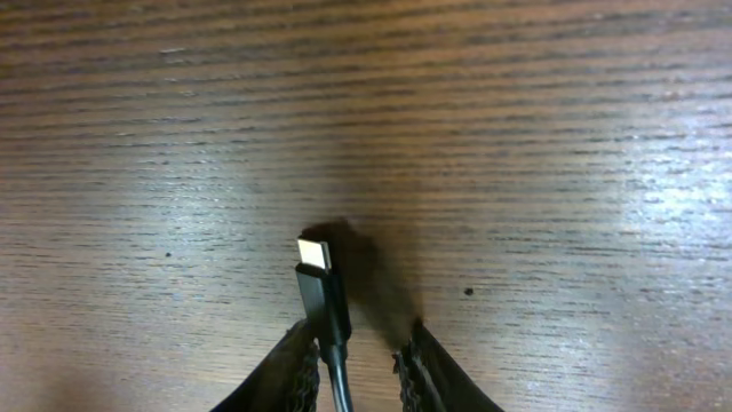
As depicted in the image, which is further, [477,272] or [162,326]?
[162,326]

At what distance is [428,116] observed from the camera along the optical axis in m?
0.06

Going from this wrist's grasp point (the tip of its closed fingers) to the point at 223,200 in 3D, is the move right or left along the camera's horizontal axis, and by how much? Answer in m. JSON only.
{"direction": "left", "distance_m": 0.030}

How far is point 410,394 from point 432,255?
0.121ft

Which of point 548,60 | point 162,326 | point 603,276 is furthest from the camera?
point 162,326

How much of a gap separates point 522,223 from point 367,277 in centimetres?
3.6

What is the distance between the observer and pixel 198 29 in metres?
0.06

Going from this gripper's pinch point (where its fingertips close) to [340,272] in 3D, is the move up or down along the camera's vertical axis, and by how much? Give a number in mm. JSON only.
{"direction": "up", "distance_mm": 19}

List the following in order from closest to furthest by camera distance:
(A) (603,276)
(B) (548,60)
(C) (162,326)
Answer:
(B) (548,60), (A) (603,276), (C) (162,326)

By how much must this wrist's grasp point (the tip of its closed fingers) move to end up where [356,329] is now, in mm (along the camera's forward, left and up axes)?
(4, 2, 2)

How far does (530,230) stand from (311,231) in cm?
4.5

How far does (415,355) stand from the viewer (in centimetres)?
8.0

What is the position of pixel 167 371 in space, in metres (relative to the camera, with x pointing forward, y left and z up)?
(0.129, 0.068, -0.058)

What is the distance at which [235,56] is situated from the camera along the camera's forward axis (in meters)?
0.06

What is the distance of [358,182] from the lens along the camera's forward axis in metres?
0.07

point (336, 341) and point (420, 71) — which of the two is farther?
point (336, 341)

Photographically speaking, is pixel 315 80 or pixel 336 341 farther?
pixel 336 341

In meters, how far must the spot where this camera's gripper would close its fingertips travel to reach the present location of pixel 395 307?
0.01

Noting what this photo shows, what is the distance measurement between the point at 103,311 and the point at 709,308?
0.519 feet

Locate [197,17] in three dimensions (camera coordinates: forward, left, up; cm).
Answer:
(6.1, 2.7, 3.1)

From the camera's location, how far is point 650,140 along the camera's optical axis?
0.06 meters

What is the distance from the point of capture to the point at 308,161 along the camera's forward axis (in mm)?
73

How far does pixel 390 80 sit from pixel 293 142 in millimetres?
22

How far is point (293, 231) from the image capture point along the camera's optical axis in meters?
0.08

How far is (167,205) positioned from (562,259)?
87mm

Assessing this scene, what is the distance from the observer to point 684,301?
0.08 meters

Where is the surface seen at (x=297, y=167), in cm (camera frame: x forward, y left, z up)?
(7.4, 1.3, 0.7)
